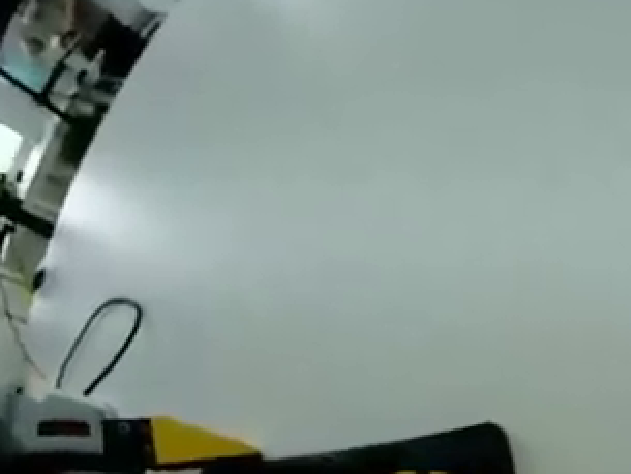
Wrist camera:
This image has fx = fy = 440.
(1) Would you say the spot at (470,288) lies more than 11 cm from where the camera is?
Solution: yep
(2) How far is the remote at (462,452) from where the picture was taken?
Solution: 11.5 cm
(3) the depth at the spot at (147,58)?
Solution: 76.1 cm
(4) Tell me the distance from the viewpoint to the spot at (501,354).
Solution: 13.2 cm
